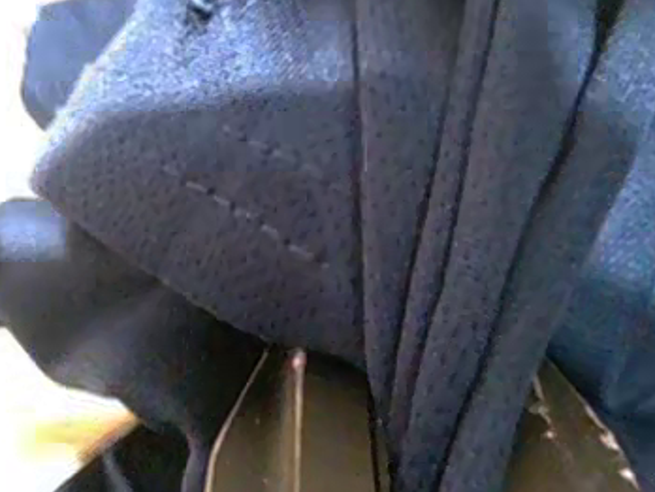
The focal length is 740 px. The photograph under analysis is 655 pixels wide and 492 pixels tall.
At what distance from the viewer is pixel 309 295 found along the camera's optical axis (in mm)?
90

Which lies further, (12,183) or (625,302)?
(12,183)

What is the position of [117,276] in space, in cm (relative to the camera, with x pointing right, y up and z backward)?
(-2.8, -0.4, -9.9)

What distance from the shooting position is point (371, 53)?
0.295 ft

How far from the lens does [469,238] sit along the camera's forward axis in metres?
0.081

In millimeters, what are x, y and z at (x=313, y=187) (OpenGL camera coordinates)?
(-2, 7, -91)

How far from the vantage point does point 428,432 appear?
7.8 centimetres

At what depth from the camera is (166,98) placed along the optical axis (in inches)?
3.73

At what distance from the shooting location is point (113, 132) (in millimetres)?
95

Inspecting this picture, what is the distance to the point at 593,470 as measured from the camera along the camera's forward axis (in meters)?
0.075

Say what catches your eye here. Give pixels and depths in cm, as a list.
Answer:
- navy garment (458, 127): 8.5 cm

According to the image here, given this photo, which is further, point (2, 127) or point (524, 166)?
point (2, 127)

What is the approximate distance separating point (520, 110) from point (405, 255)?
0.021 metres

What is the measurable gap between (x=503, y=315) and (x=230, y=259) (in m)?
0.033

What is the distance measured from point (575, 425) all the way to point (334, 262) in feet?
0.105

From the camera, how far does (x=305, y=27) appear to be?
0.314ft

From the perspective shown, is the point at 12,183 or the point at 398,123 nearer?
the point at 398,123
